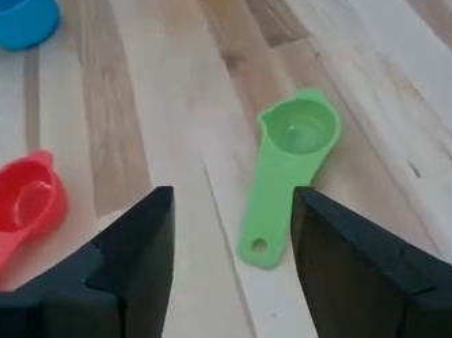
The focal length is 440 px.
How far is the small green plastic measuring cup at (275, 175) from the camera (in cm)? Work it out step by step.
Real span ~ 13.3 cm
Edges: (238, 254), (316, 90)
Span in the image = sqrt((316 - 238)**2 + (254 - 90)**2) = 182 px
Depth = focal length * real span / span in the image = 440 * 13.3 / 182 = 32.2 cm
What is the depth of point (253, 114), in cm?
36.0
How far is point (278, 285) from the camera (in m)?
0.274
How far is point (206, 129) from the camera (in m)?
0.360
